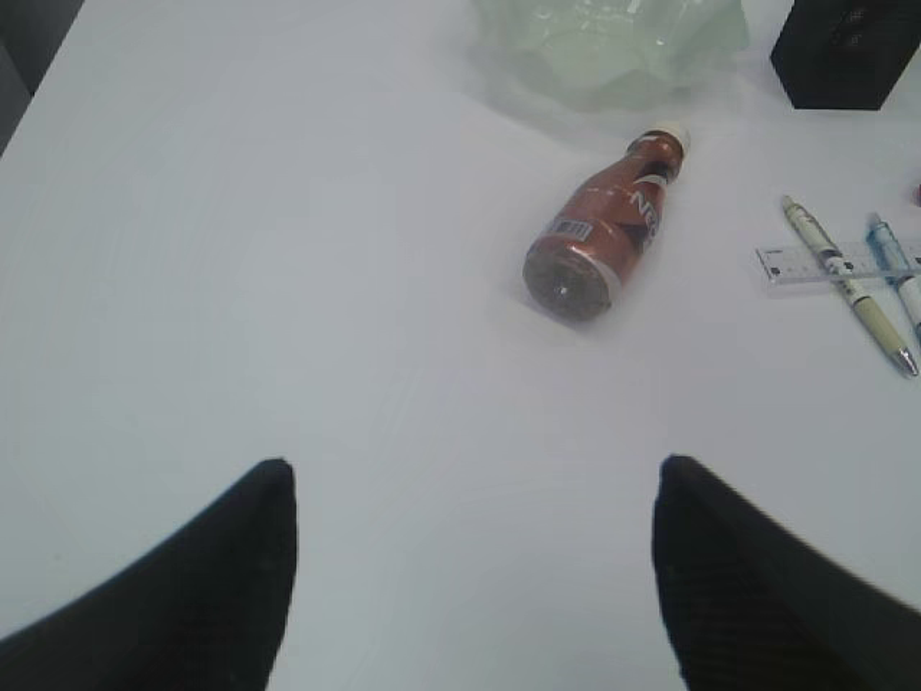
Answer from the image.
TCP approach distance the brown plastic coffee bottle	0.27 metres
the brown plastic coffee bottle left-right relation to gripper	right
